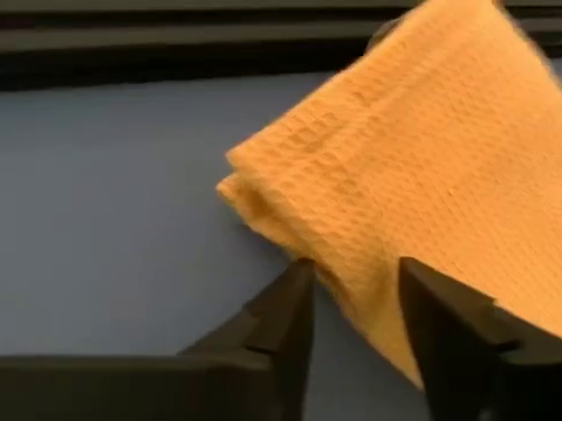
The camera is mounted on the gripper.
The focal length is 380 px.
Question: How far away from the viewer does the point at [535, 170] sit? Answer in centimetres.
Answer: roughly 13.3cm

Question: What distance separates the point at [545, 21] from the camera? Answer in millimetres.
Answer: roughly 163mm

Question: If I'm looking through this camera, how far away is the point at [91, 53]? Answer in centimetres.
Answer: roughly 12.4cm

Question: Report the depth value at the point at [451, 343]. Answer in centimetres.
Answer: roughly 6.9cm

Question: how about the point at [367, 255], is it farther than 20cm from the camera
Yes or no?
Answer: no

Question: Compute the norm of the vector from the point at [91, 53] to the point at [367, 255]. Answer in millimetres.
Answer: roughly 105mm

